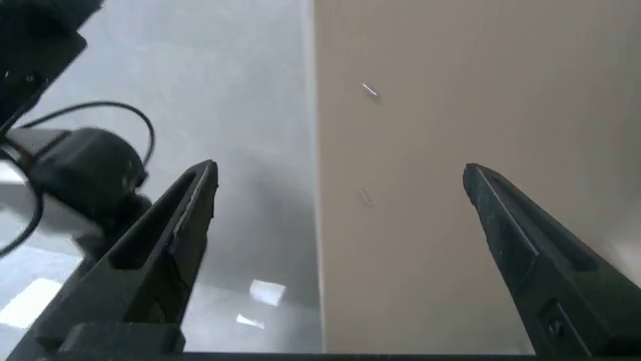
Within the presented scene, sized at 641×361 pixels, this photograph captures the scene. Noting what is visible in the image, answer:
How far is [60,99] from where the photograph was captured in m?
0.61

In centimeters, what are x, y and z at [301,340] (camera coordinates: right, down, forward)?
(-4.7, 39.1, 80.7)

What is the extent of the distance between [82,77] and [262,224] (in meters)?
0.43

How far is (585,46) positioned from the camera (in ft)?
0.99

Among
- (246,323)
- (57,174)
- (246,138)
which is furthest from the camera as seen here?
(246,323)

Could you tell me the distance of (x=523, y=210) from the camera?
9.9 centimetres

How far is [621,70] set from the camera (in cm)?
30.5

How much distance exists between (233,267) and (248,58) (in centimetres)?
55.4

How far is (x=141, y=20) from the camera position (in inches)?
18.49

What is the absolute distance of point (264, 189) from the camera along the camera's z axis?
630 millimetres

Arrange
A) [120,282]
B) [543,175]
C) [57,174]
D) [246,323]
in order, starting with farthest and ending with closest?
1. [246,323]
2. [543,175]
3. [57,174]
4. [120,282]

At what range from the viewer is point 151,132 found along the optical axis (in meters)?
0.61

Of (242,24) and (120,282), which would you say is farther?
(242,24)

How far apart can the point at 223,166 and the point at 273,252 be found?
0.24m

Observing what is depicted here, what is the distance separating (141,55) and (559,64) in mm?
557

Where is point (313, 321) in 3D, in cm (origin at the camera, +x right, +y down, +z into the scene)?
(-1.8, 35.9, 84.3)

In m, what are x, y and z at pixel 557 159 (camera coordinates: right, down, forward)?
(0.274, -0.027, 0.372)

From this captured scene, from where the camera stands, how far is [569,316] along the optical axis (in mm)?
73

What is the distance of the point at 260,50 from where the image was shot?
45.9 centimetres

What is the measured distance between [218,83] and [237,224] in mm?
326

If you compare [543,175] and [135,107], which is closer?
[543,175]

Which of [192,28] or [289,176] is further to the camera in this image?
[289,176]

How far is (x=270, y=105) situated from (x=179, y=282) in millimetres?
448
